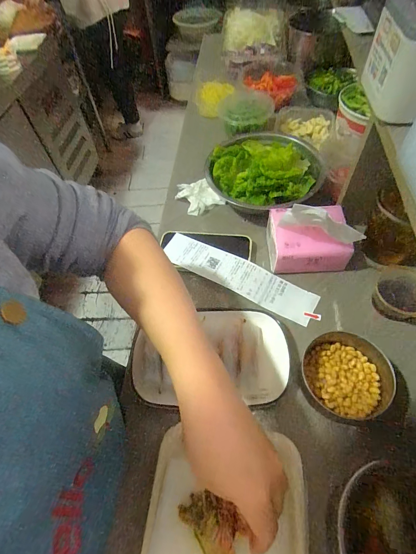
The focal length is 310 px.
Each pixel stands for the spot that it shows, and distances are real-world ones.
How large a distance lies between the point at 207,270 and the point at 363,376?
0.248m

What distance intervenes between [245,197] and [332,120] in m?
0.277

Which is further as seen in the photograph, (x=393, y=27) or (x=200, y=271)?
(x=200, y=271)

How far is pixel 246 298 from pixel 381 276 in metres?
0.196

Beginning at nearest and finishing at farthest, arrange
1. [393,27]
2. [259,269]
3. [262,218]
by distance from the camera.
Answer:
[393,27] → [259,269] → [262,218]

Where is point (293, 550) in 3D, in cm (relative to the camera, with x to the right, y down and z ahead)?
(8.1, 25.6, 28.8)

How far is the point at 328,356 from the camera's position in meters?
0.390

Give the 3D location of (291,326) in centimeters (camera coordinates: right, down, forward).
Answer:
(11.7, 7.0, 42.9)

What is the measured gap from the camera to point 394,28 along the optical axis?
11.56 inches

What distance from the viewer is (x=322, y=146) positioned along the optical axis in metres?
0.600

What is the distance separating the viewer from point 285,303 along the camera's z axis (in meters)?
0.445

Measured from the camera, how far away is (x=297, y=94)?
0.665 metres

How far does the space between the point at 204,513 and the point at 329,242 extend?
0.352 metres

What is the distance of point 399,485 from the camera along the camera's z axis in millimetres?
308

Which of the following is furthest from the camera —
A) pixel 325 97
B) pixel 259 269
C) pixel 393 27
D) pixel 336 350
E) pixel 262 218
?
pixel 325 97

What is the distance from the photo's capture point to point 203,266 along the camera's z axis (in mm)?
474

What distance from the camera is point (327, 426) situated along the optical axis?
1.180ft

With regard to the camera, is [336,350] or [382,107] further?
[336,350]

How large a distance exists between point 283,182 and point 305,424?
13.88 inches

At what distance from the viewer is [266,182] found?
0.488m

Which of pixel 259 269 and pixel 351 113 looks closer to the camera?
pixel 259 269

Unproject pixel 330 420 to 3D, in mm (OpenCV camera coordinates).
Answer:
(144, 169, 362)

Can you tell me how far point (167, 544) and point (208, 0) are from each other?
143.5cm
